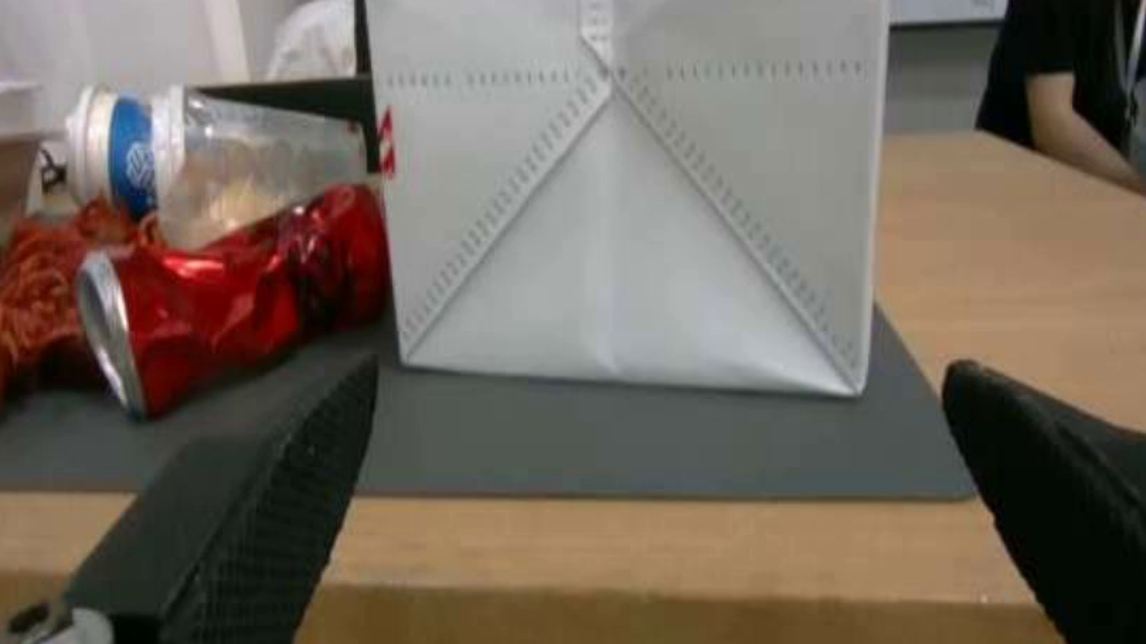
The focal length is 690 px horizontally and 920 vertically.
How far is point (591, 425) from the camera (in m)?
0.246
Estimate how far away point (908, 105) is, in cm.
270.8
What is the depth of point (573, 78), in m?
0.263
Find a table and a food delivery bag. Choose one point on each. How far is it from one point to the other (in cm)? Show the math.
Table: at (1078, 256), depth ≈ 37.6 cm
Food delivery bag: at (625, 118), depth ≈ 26.1 cm
Gap in the image plane ≈ 25.5 cm
Depth gap = 37.6 - 26.1 = 11.5 cm
Total distance = sqrt(gap in the image plane^2 + depth gap^2) = sqrt(25.5^2 + 11.5^2) = 28.0 cm
